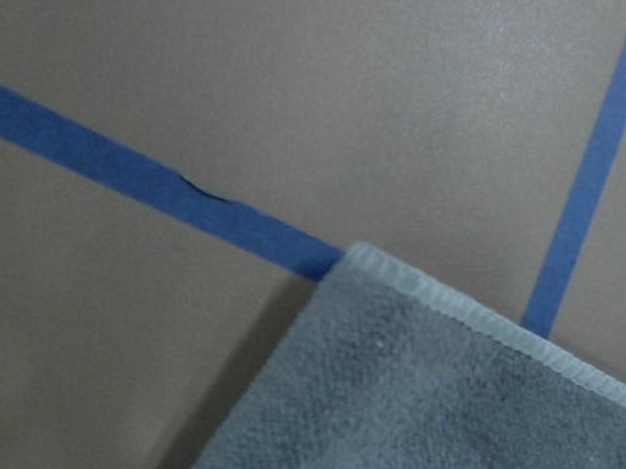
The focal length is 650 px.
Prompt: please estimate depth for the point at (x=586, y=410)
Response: Approx. 0.183 m

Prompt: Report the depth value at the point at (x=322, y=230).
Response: Approx. 0.165 m

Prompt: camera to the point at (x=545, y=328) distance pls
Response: Approx. 0.180 m

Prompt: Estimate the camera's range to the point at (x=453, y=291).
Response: Approx. 0.171 m

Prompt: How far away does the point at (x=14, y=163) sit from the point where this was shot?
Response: Approx. 0.149 m

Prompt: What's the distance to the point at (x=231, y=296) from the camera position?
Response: Approx. 0.159 m

